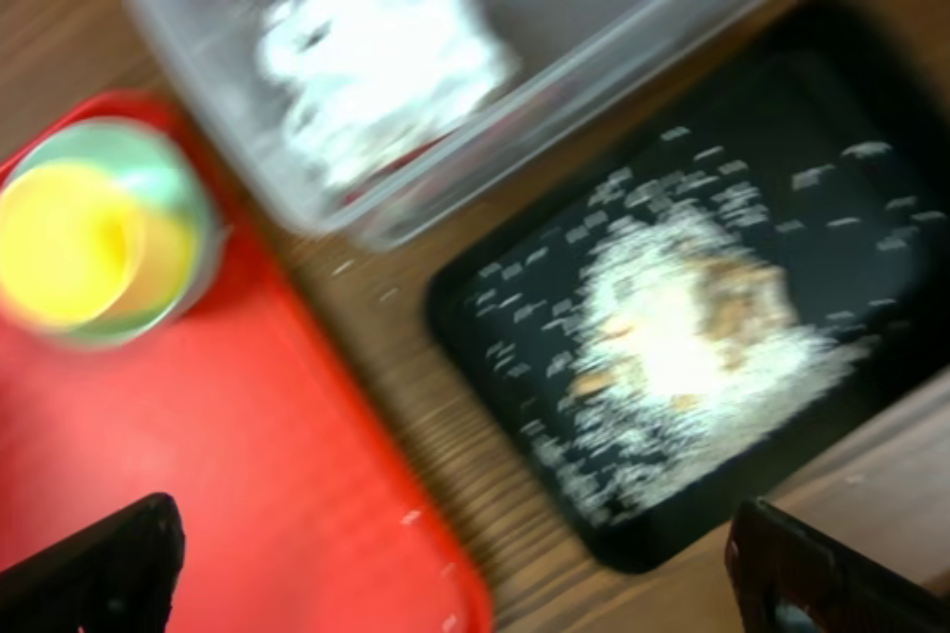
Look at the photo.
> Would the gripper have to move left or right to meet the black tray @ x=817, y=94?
Right
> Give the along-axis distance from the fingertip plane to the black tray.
26.3 centimetres
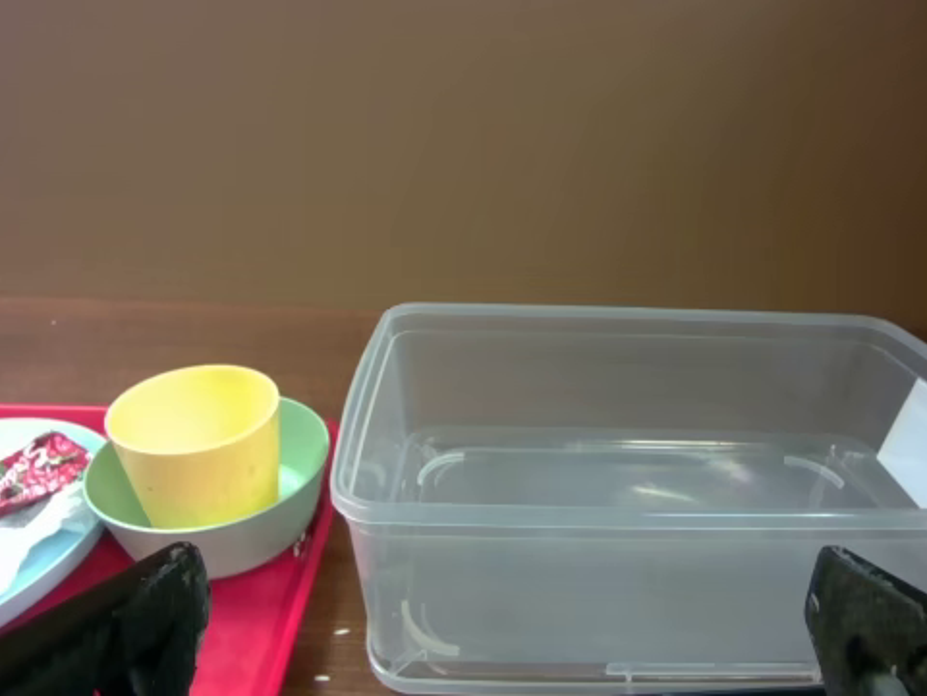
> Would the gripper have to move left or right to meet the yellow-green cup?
Left
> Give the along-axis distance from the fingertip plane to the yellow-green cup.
20.7 centimetres
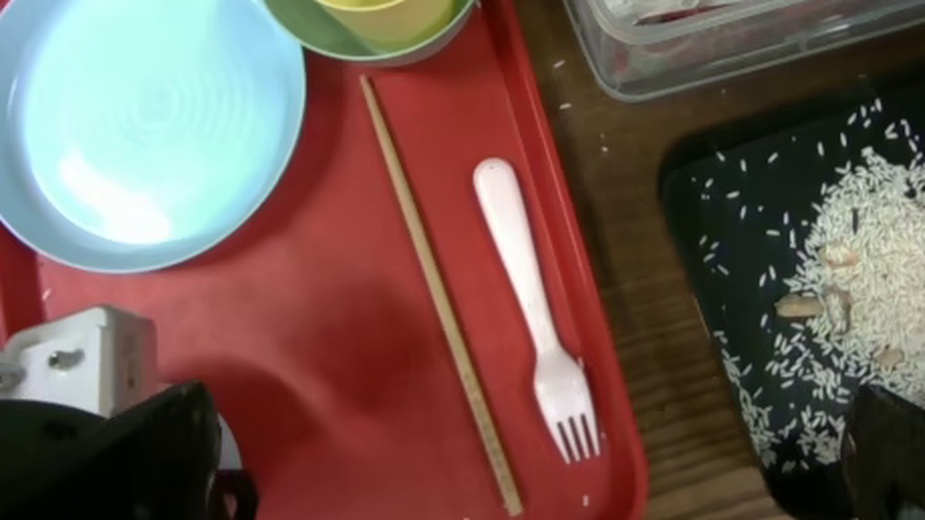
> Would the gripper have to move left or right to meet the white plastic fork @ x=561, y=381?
Right
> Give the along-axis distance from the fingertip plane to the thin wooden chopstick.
20.1 centimetres
